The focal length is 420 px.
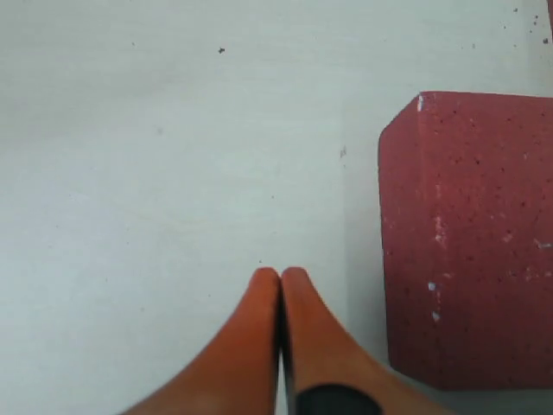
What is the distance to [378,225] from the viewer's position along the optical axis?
21.4cm

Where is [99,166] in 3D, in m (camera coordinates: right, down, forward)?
(-0.083, -0.010, 0.203)

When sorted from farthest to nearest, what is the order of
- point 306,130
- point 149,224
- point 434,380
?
point 306,130 > point 149,224 > point 434,380

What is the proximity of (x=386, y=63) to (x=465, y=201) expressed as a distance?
101mm

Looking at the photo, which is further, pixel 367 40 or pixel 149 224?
pixel 367 40

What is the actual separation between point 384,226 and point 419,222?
34 millimetres

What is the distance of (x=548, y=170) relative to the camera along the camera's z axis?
178mm

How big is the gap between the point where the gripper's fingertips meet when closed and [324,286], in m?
0.087

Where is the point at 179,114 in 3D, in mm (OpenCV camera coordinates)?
(-48, -37, 215)

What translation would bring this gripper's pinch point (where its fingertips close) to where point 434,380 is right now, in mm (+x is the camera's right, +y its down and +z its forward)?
(57, 39, 39)

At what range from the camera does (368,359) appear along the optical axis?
0.241 feet

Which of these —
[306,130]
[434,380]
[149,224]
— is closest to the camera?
[434,380]

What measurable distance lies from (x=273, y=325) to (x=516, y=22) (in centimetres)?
25.6

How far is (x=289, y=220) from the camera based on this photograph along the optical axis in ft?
0.684

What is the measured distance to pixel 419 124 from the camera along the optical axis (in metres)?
0.177

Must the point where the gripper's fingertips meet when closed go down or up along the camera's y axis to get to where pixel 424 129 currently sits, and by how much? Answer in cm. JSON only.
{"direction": "up", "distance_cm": 5.6}

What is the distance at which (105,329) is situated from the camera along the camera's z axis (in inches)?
7.34

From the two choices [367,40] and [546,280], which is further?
[367,40]

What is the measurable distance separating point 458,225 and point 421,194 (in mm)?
18

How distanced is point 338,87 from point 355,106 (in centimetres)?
1.4

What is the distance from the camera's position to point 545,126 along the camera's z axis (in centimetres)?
18.3

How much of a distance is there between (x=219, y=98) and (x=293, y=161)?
5.0cm

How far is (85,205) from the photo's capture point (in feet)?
0.650

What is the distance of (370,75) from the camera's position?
234mm

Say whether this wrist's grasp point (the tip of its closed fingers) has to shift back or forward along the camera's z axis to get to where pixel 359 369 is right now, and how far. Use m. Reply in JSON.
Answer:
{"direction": "back", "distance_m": 0.050}

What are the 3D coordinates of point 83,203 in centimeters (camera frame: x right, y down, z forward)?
(-8.9, 0.7, 19.8)

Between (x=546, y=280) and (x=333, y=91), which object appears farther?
(x=333, y=91)
